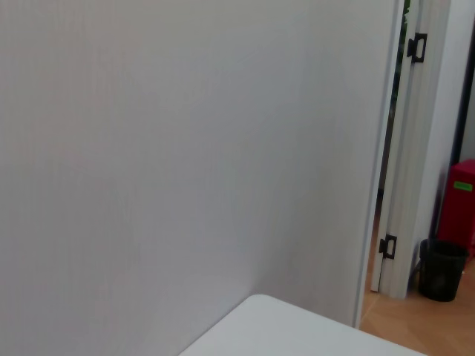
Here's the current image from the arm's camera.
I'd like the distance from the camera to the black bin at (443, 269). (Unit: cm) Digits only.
225.4
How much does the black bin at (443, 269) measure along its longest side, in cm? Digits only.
31.9
